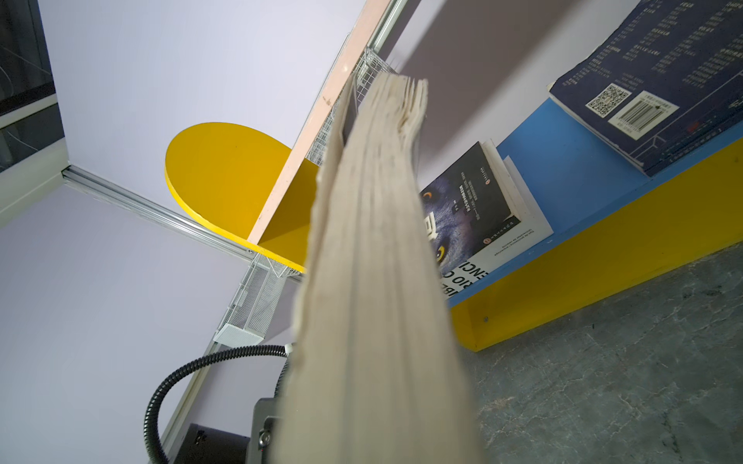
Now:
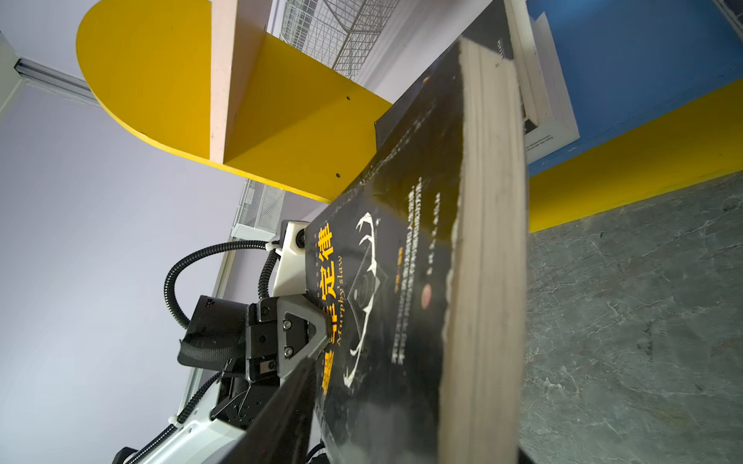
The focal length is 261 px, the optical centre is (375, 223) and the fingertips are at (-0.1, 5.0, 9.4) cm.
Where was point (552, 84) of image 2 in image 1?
[524, 193]
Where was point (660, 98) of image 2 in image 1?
[603, 203]
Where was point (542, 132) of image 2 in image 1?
[525, 226]
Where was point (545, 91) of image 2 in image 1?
[521, 198]
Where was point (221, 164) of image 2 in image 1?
[255, 245]
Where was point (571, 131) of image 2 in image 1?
[546, 227]
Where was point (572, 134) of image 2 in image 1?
[548, 230]
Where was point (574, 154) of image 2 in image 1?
[553, 246]
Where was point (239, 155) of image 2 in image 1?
[271, 239]
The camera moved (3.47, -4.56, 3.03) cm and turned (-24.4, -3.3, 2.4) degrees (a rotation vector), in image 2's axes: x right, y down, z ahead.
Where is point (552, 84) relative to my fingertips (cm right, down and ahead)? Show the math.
Same point in image 1: (524, 193)
Lens distortion: small, but non-square pixels can throw off triangulation
Depth by eye: about 22.4 cm
Right of the camera: about 15.2 cm
Down from the camera: about -11.2 cm
Offset = (right, down, depth) - fingertips = (15.2, -11.2, 22.4) - (-0.1, 5.0, 9.4) = (15.3, -16.2, 13.0) cm
Is that point where the fingertips would close? no
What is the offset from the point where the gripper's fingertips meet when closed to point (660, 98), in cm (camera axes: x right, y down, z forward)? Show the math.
Same point in image 1: (603, 203)
Lens distortion: small, but non-square pixels can throw off triangulation
Depth by eye: about 17.5 cm
Right of the camera: about 19.2 cm
Down from the camera: about -7.9 cm
Offset = (right, down, depth) - fingertips = (19.2, -7.9, 17.5) - (-0.1, 5.0, 9.4) = (19.3, -12.9, 8.1) cm
Is that point where the fingertips would close? no
